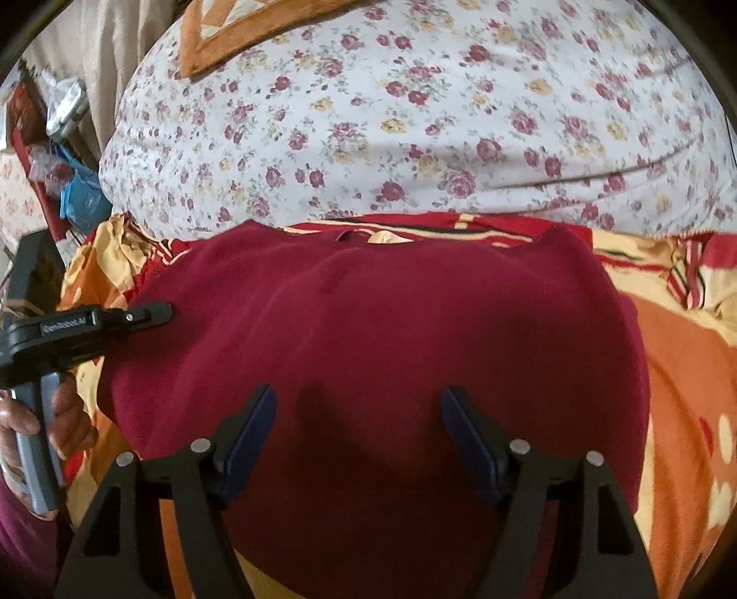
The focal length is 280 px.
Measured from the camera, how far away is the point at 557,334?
0.398ft

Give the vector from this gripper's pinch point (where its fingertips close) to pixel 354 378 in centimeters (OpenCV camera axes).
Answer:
(-0.2, -0.4, 1.3)

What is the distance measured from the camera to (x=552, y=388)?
106mm

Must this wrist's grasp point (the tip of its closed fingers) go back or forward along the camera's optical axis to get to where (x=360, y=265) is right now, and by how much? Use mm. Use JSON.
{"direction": "forward", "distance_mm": 84}

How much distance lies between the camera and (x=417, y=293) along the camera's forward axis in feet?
0.56

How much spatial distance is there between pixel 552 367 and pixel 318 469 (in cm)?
12.1

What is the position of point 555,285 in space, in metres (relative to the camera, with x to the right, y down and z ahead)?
(0.121, -0.018, 0.140)

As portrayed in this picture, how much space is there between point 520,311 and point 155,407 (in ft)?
0.78

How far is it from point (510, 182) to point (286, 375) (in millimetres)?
268

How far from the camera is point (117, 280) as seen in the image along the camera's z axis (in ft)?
1.37

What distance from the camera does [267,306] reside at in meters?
0.19

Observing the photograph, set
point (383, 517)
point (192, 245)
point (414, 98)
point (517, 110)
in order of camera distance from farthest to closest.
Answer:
point (192, 245)
point (414, 98)
point (517, 110)
point (383, 517)

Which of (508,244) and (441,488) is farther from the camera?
(508,244)

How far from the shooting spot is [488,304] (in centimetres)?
14.8

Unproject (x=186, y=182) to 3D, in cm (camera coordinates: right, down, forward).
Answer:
(-30.2, -23.5, 39.7)

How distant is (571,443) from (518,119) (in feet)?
0.94

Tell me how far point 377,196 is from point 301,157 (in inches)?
4.32

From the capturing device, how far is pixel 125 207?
51.1cm

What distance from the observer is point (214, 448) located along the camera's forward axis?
7.1 cm

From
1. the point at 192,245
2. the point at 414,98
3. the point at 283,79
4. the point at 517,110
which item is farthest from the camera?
the point at 192,245

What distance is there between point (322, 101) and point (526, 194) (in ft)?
0.86

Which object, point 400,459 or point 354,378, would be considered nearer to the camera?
point 400,459

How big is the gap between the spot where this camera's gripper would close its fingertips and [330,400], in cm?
1.7

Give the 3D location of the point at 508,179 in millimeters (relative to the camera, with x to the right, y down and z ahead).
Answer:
(152, -135, 230)

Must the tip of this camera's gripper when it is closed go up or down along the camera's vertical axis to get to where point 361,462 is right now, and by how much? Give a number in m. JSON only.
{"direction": "down", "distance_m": 0.029}

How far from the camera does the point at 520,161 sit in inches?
8.25

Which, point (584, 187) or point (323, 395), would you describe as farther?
point (584, 187)
